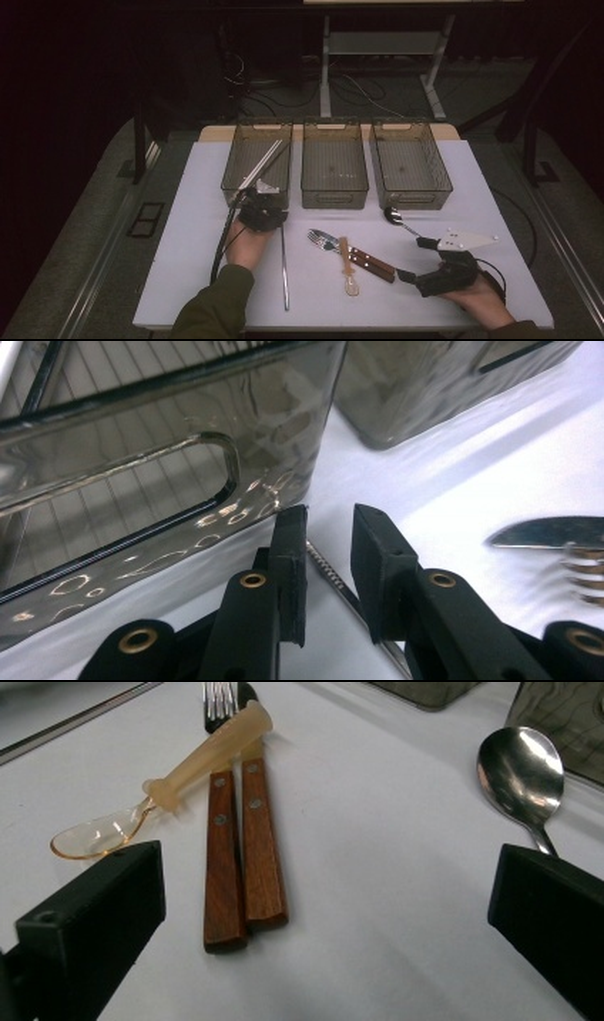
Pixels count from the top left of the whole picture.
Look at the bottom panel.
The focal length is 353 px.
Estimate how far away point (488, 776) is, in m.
0.163
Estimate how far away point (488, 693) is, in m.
0.220
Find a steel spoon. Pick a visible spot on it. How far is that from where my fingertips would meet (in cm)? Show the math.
Where the fingertips would meet: pixel (318, 847), depth ≈ 11.2 cm
Steel spoon: pixel (522, 774), depth ≈ 15.8 cm
Forward = object depth - fingertip depth = 15.8 - 11.2 = 4.6 cm
Right of the fingertips ≈ 9.6 cm
Down from the fingertips ≈ -3.0 cm
Straight-line distance = sqrt(forward^2 + right^2 + down^2) = sqrt(4.6^2 + 9.6^2 + (-3.0)^2) = 11.1 cm
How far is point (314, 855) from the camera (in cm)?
15.7
